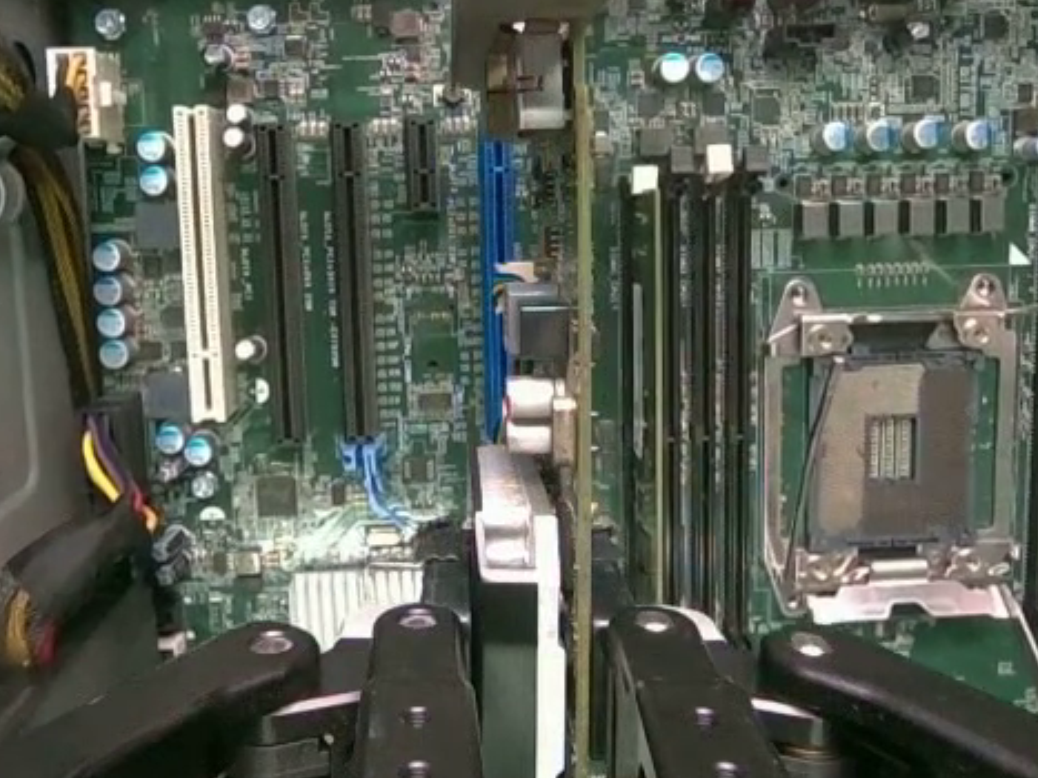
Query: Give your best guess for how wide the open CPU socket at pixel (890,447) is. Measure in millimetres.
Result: 77 mm.
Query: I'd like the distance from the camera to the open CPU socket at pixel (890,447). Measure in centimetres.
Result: 26 cm.
